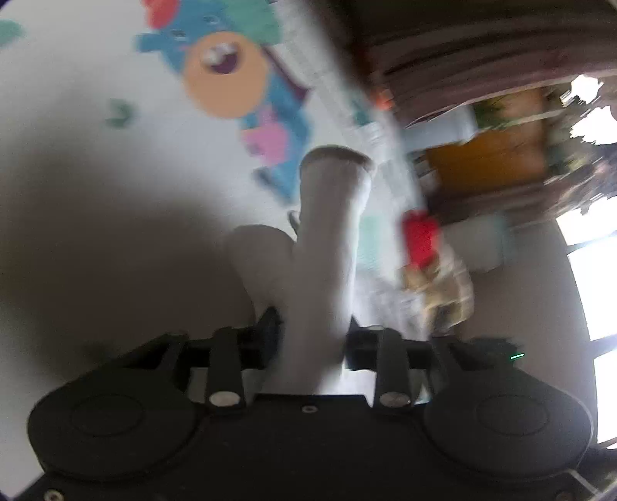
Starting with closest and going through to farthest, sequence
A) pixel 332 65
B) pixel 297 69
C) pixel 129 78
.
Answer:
pixel 129 78
pixel 297 69
pixel 332 65

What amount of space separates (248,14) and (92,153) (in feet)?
1.144

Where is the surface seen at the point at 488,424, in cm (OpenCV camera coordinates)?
(3.8, 3.8, 4.4)

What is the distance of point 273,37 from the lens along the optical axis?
1.206 feet

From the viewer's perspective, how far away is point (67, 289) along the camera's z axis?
109mm

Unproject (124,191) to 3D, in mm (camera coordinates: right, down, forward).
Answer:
(-116, -36, 151)

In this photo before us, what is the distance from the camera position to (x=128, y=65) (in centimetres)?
15.4

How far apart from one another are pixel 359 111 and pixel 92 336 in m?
0.775

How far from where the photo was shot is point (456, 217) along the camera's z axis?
1.816m

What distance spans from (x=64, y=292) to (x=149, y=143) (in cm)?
11.7

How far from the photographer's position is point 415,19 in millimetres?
766

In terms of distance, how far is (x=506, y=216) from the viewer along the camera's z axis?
5.670 ft

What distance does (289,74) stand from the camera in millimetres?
386

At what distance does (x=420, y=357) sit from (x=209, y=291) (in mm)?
156

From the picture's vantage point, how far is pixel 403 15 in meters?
0.836

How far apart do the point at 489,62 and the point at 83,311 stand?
0.961 meters

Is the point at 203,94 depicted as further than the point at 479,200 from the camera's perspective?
No

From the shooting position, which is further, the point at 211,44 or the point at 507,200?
the point at 507,200

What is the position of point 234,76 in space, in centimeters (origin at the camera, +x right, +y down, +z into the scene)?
(-8.3, -19.0, 26.8)

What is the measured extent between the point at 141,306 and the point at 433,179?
5.705 feet

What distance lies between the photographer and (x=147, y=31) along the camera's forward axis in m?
0.166

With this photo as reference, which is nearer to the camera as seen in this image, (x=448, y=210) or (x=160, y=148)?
(x=160, y=148)

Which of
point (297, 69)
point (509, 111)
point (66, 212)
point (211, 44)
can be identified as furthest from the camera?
point (509, 111)
